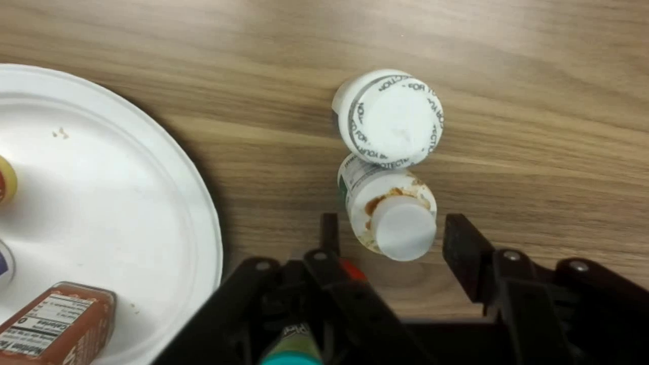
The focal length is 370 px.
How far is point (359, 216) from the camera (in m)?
0.178
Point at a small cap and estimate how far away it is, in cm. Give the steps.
Pixel: (402, 228)
Edges: (370, 228), (436, 228)
Size in the image = 436 - 370 = 66 px
Real size: about 2.8 cm
Depth = focal length * real size / size in the image = 370 * 2.8 / 66 = 15.7 cm
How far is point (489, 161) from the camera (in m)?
0.251
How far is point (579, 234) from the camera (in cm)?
26.8
